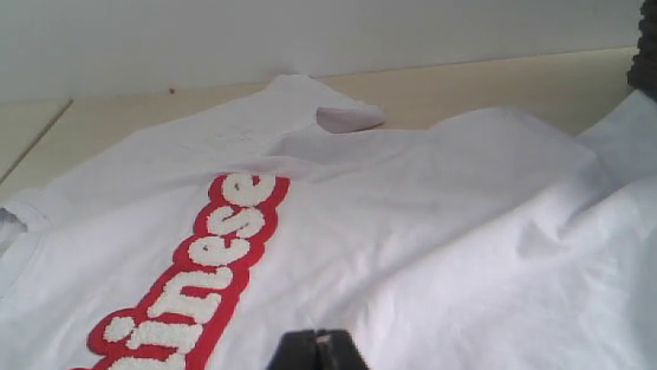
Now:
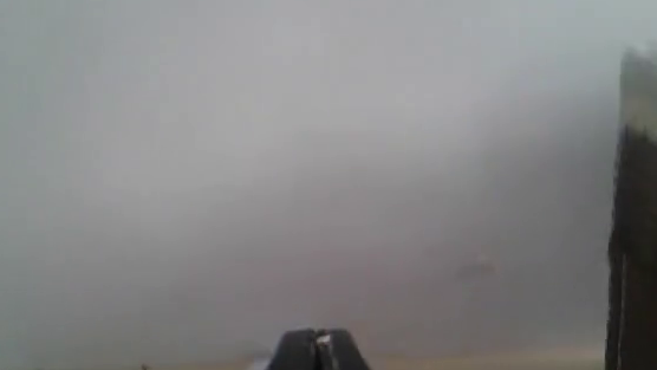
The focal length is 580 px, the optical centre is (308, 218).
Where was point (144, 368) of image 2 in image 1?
[172, 90]
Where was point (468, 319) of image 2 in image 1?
[496, 11]
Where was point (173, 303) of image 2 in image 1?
[189, 12]
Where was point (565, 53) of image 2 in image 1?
out of view
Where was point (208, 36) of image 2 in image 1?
out of view
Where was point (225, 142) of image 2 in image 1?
out of view
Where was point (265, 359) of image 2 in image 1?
[287, 76]
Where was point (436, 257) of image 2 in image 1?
out of view
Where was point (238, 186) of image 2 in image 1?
out of view
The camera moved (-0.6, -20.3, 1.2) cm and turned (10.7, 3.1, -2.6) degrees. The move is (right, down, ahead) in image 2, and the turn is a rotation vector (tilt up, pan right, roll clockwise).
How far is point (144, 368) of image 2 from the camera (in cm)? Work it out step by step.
In image 1: (172, 90)
Lens distortion: small
With the camera's turn undone = (172, 90) rotated by (-10.7, -3.1, 2.6) degrees = (146, 193)
Disparity in y = 193 - 368 = -175 px
Pixels from centre = 193 - 218 = -25 px
Depth = (focal length * move down - pixels from centre * move ahead) / disparity = (580 * (-20.3) - (-25) * 1.2) / (-175) = (-11774 - (-30)) / (-175) = -11744 / (-175) = 67.1 cm
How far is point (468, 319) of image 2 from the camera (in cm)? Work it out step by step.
In image 1: (496, 11)
Lens distortion: small
With the camera's turn undone = (496, 11) rotated by (-10.7, -3.1, 2.6) degrees = (460, 136)
Disparity in y = 136 - 319 = -183 px
Pixels from centre = 136 - 218 = -82 px
Depth = (focal length * move down - pixels from centre * move ahead) / disparity = (580 * (-20.3) - (-82) * 1.2) / (-183) = (-11774 - (-98.4)) / (-183) = -11675.6 / (-183) = 63.8 cm
